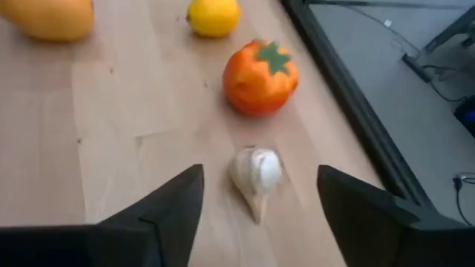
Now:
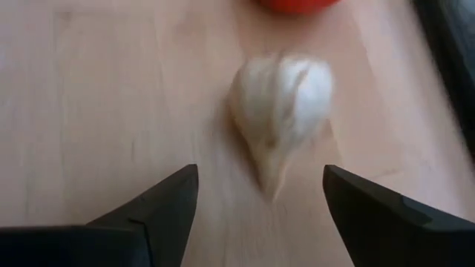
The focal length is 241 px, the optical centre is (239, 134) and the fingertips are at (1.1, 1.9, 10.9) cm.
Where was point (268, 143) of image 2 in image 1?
[252, 192]
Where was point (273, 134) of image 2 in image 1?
[253, 188]
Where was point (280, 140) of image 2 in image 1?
[258, 191]
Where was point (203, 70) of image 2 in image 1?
[212, 156]
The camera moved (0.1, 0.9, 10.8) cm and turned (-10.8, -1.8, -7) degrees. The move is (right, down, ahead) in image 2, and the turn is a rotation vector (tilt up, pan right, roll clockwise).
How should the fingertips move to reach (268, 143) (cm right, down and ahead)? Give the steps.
In image 1: (252, 192)
Lens distortion: small, but the shift is too small to rely on once the turn is undone
Depth by eye: about 10.4 cm
Right of the camera = (x - centre x) * depth / focal length = (268 - 239) * 10.4 / 241 = 1.3 cm
Down from the camera = (y - centre y) * depth / focal length = (143 - 134) * 10.4 / 241 = 0.4 cm
From the fingertips = (right, down, depth) - fingertips = (1.3, 0.4, 10.4) - (1.1, 1.9, 10.9) = (0.2, -1.5, -0.5) cm
Between the fingers? maybe
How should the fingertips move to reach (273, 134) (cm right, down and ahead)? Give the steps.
In image 1: (253, 188)
Lens distortion: small
With the camera's turn undone = (253, 188) rotated by (10.8, 1.8, 7) degrees = (256, 144)
Disparity in x = 256 - 273 = -17 px
Pixels from centre = 256 - 239 = 17 px
Depth = (focal length * move right - pixels from centre * move ahead) / disparity = (241 * 0.1 - 17 * 10.8) / (-17) = (24.1 - 183.6) / (-17) = -159.5 / (-17) = 9.4 cm
Right of the camera = (x - centre x) * depth / focal length = (273 - 239) * 9.4 / 241 = 1.3 cm
Down from the camera = (y - centre y) * depth / focal length = (134 - 134) * 9.4 / 241 = 0.0 cm
From the fingertips = (right, down, depth) - fingertips = (1.3, 0.0, 9.4) - (1.1, 1.9, 10.9) = (0.2, -1.9, -1.5) cm
Between the fingers? no
